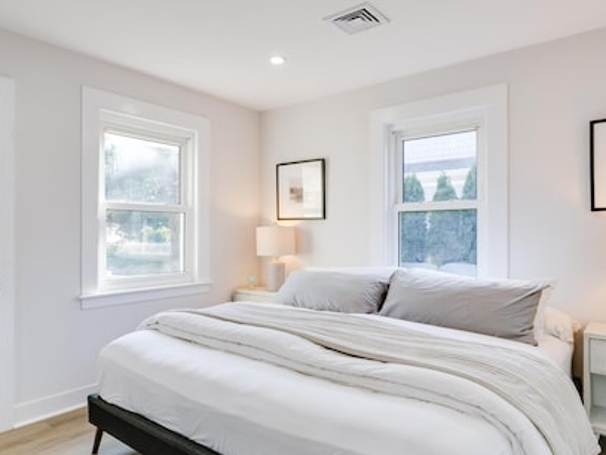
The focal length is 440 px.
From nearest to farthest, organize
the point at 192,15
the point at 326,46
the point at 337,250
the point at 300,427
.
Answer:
the point at 300,427, the point at 192,15, the point at 326,46, the point at 337,250

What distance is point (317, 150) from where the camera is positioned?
406 centimetres

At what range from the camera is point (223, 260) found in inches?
162

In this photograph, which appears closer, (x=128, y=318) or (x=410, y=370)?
(x=410, y=370)

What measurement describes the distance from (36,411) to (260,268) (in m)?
2.27

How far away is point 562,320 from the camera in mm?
2600

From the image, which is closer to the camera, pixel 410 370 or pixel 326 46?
pixel 410 370

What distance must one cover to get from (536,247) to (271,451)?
7.47ft

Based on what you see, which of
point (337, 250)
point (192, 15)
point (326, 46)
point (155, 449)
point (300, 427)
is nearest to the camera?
point (300, 427)

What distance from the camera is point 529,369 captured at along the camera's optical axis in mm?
1757

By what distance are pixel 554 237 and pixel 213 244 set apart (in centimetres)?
266

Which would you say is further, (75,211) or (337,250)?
(337,250)

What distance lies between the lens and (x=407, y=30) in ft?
9.10

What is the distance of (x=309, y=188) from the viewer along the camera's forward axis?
13.4 feet

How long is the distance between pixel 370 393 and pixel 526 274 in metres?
1.91

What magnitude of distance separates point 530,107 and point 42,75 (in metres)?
3.21

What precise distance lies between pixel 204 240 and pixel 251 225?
63 cm

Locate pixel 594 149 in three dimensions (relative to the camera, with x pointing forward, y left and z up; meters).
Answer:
(2.78, -1.75, 0.47)

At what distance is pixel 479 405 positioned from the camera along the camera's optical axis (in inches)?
55.3

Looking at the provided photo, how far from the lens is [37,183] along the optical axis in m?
2.80

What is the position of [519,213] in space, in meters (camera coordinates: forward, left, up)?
(3.06, -1.44, 0.09)

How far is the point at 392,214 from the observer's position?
12.0 ft

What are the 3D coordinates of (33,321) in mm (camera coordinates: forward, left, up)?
(2774, 1745, -611)
